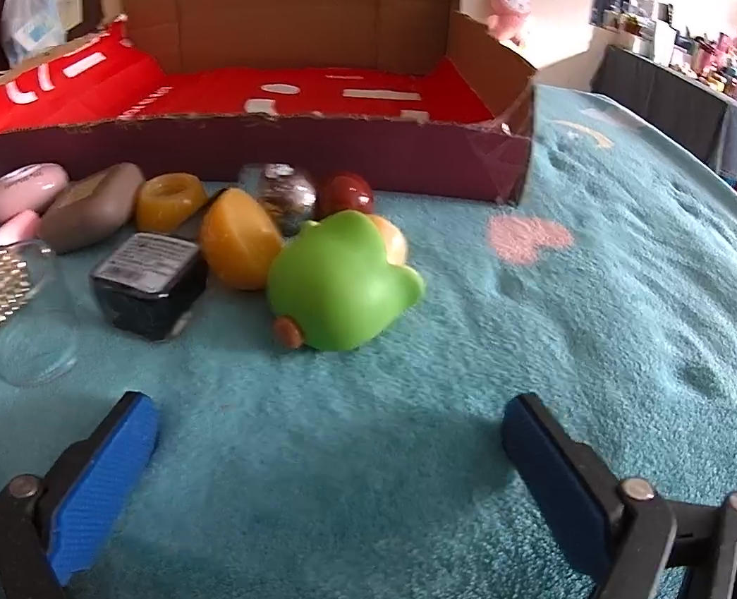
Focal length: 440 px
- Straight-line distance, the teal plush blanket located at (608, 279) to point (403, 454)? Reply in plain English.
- Going straight from the teal plush blanket located at (608, 279) to point (403, 454) covers 12.7 cm.
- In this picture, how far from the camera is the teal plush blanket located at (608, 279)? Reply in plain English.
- The camera sees the teal plush blanket located at (608, 279) at a depth of 17.3 cm.
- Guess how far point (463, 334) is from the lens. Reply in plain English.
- Point (463, 334) appears at a camera distance of 14.4 cm.
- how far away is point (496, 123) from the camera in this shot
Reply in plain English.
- Along the camera's viewing axis, point (496, 123) is 17.6 cm out.
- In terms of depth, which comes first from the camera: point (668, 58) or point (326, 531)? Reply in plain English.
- Checking point (668, 58) against point (326, 531), the one with less depth is point (326, 531).
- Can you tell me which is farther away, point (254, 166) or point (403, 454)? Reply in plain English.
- Of point (254, 166) and point (403, 454), the more distant from the viewpoint is point (254, 166).
